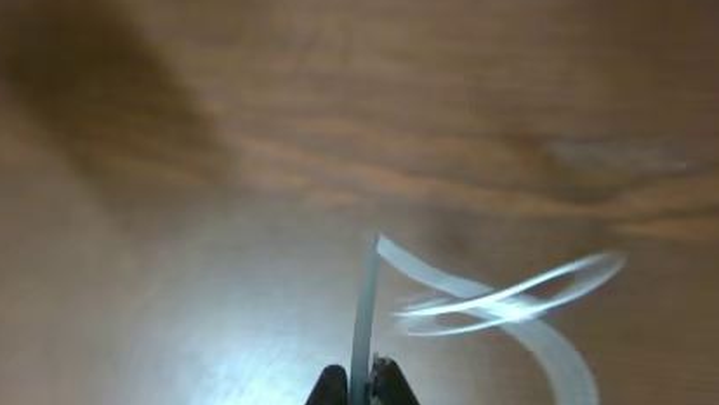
the surface at [429, 33] camera depth: 34.9cm
the surface at [63, 345] range from camera: 38.0cm
the surface at [686, 197] depth estimate: 33.6cm
viewer distance to the surface at [176, 259]: 37.0cm
depth to the surface at [586, 96]: 34.1cm
distance from the surface at [686, 197] to the surface at [438, 14]: 18.4cm
